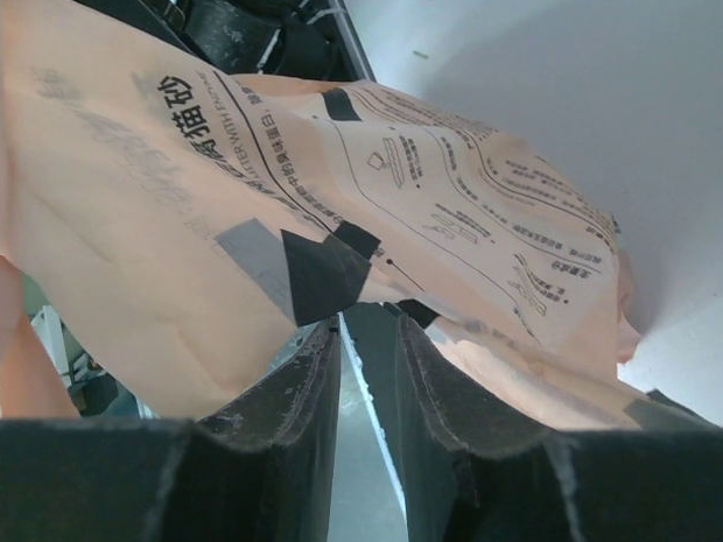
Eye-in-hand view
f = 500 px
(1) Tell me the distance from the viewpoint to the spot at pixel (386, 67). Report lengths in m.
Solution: 0.433 m
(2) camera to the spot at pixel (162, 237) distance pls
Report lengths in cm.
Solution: 14.3 cm
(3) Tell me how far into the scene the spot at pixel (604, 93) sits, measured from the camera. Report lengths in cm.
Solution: 31.5 cm
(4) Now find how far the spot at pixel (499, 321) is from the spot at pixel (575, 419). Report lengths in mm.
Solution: 48 mm
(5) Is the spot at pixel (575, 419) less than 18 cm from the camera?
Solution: yes
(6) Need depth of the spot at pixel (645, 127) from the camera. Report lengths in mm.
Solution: 300 mm
